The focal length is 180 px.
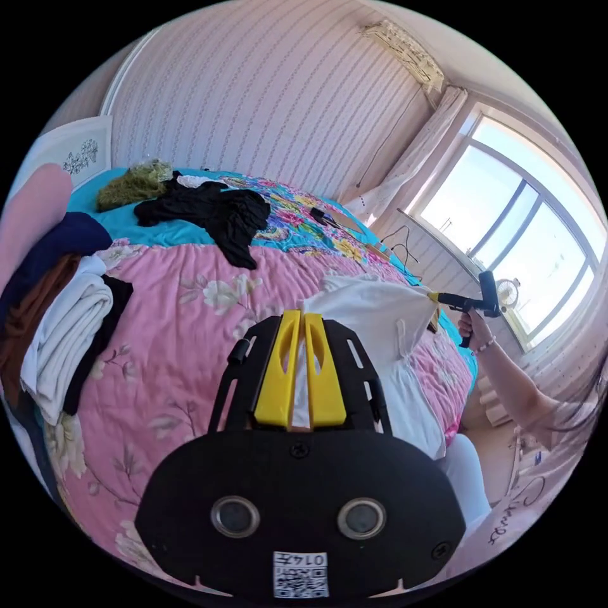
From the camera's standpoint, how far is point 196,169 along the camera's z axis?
0.974 metres

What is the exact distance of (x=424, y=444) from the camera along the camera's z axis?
1.105 feet

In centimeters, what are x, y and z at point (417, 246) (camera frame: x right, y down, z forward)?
(116.7, -67.3, 158.6)

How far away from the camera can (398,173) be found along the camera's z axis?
55.63 inches

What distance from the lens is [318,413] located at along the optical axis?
0.062 m

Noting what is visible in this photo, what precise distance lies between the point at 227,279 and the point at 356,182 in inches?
75.77

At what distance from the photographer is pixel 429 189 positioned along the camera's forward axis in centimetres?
142.6

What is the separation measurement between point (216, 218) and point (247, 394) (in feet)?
2.367

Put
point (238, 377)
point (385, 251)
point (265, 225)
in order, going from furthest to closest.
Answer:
1. point (385, 251)
2. point (265, 225)
3. point (238, 377)

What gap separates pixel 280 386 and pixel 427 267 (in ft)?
6.453

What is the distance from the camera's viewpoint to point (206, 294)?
14.70 inches

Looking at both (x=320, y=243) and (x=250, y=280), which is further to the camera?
(x=320, y=243)

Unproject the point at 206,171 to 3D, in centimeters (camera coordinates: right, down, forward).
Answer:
(-77.3, -107.3, 98.7)

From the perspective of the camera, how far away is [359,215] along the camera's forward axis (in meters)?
1.748

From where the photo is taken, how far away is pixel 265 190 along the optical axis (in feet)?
3.334

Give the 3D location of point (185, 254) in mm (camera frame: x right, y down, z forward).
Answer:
(-343, -161, 424)

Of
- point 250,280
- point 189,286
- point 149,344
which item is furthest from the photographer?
point 250,280

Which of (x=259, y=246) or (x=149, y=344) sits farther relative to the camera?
(x=259, y=246)

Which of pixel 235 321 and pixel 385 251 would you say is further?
pixel 385 251

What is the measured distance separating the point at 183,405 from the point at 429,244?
2.078m

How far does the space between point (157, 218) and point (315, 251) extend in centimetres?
64.3

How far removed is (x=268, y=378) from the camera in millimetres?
75

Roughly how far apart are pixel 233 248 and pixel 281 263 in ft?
0.526
